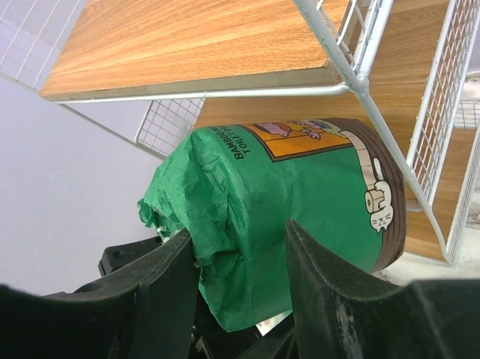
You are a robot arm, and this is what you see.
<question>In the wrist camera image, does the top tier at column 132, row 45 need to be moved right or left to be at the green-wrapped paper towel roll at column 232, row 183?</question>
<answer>Right</answer>
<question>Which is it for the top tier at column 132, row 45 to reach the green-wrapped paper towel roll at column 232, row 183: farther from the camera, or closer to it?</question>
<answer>Closer</answer>
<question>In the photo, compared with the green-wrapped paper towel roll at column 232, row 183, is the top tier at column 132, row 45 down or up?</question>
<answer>Up</answer>
